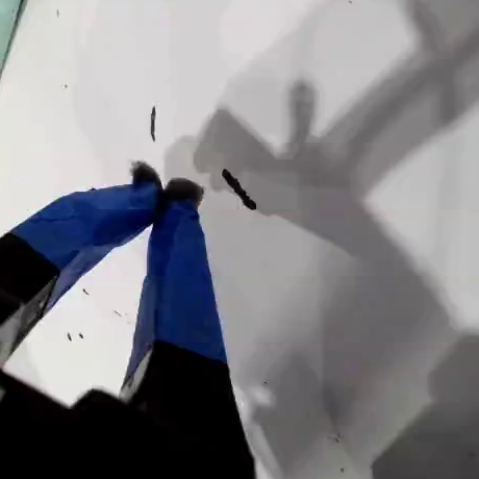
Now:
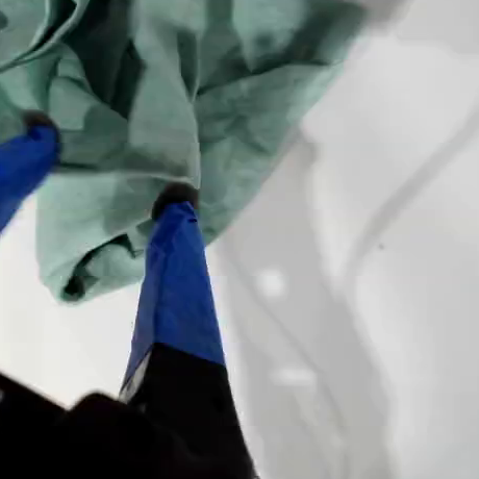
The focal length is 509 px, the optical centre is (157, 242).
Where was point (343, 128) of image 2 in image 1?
out of view
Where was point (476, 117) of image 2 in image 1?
out of view
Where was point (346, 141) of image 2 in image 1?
out of view
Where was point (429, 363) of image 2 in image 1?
out of view
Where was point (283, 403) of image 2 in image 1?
[262, 118]
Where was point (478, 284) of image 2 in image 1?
out of view
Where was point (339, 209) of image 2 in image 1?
out of view
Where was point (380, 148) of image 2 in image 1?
out of view
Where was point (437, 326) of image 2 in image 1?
out of view
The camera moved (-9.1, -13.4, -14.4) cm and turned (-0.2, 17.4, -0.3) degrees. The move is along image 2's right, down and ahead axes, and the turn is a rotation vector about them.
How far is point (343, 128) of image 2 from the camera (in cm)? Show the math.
In image 1: out of view, so can't triangulate
Estimated depth ≈ 25.2 cm
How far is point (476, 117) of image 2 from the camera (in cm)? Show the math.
In image 1: out of view, so can't triangulate
Estimated depth ≈ 22.8 cm
